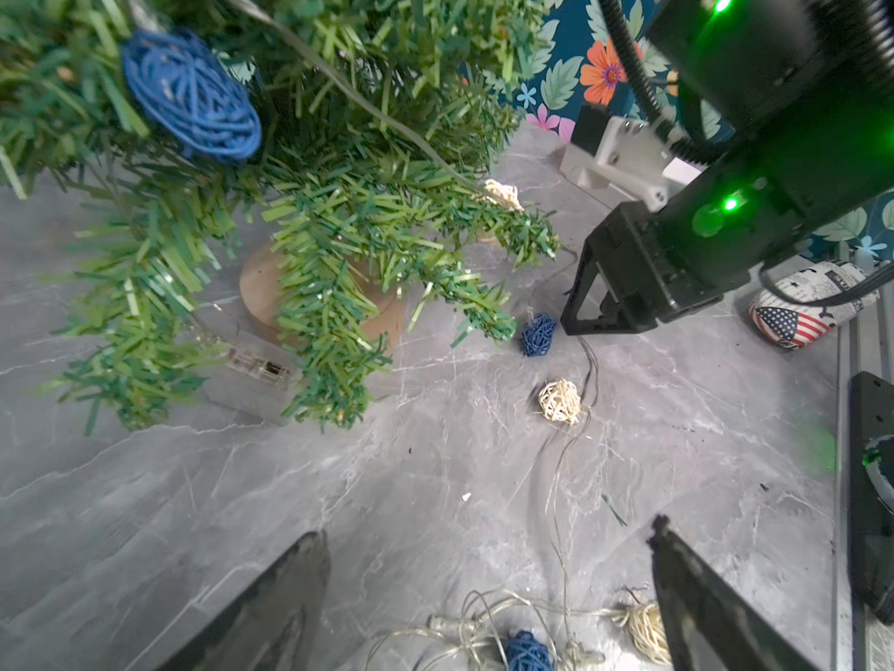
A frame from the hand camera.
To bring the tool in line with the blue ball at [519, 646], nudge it right.
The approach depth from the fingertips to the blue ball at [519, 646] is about 4.7 centimeters.
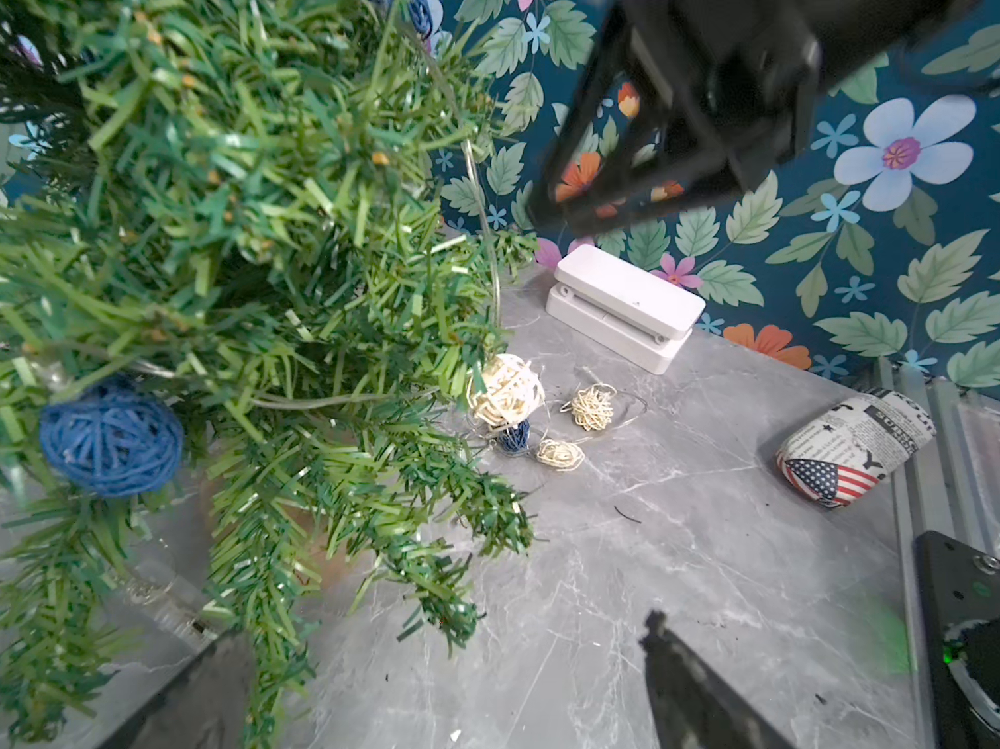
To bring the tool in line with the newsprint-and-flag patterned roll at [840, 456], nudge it right.
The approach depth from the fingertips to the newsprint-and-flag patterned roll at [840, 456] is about 23.3 centimeters.
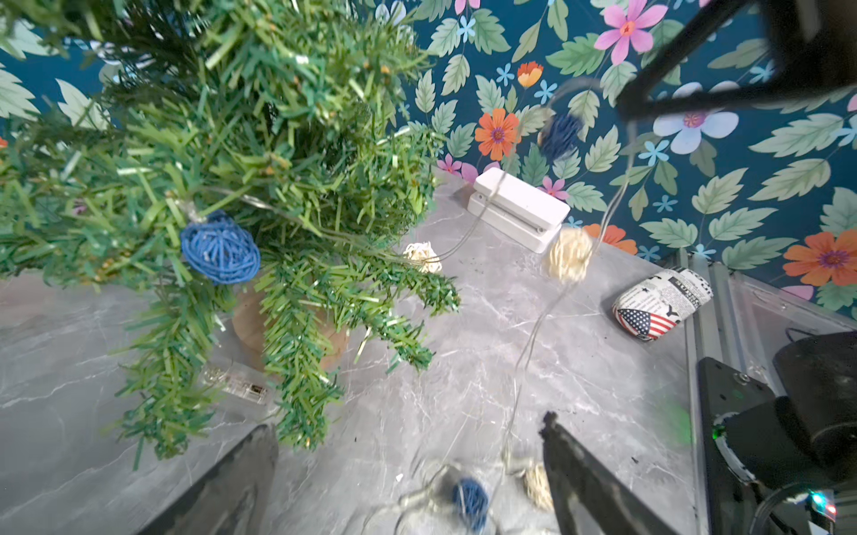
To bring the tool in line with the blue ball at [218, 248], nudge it left.
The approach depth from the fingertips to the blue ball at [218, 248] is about 4.7 centimeters.
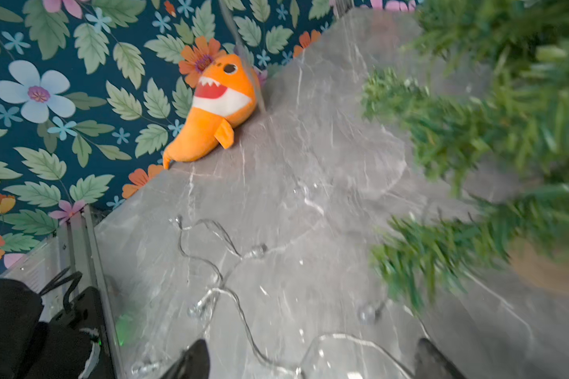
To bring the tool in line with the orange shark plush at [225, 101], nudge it left.
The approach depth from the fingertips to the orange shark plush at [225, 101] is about 39.8 centimeters.
